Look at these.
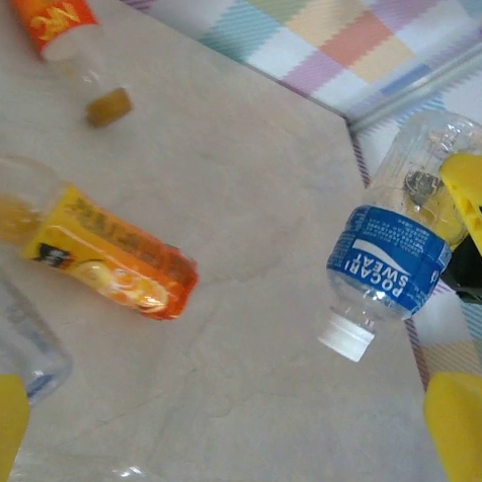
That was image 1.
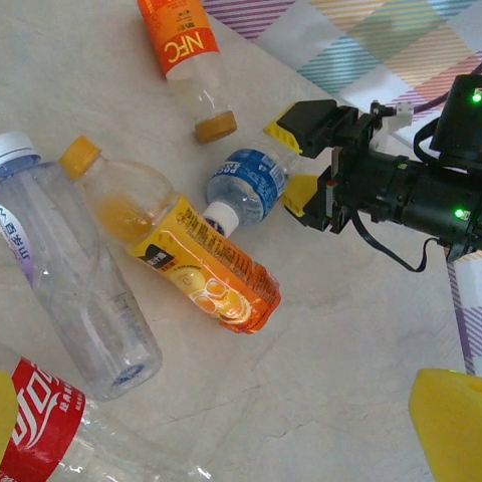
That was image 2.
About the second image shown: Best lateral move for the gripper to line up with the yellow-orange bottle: left.
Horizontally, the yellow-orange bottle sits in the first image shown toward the left.
